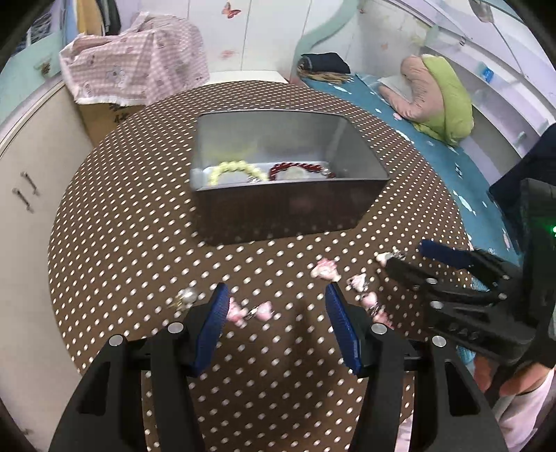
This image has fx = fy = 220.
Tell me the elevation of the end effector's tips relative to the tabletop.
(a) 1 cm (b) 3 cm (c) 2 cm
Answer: b
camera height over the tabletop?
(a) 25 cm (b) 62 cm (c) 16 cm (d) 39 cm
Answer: c
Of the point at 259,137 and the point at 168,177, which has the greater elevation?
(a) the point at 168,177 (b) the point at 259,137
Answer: b
